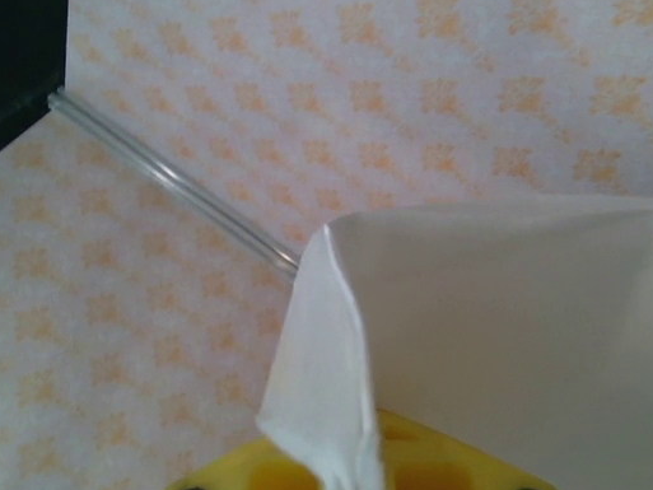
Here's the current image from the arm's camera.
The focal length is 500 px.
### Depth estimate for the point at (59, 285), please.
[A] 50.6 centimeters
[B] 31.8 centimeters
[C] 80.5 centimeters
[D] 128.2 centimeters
C

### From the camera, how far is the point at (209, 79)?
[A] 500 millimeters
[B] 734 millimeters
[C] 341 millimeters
B

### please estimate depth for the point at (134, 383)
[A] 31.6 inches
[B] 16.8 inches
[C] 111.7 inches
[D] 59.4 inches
A

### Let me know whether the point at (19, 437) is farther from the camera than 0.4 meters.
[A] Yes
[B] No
A

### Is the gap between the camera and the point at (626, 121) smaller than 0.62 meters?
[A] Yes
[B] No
A

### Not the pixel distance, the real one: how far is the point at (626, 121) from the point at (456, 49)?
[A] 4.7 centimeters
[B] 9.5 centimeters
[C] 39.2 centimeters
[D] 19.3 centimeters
D

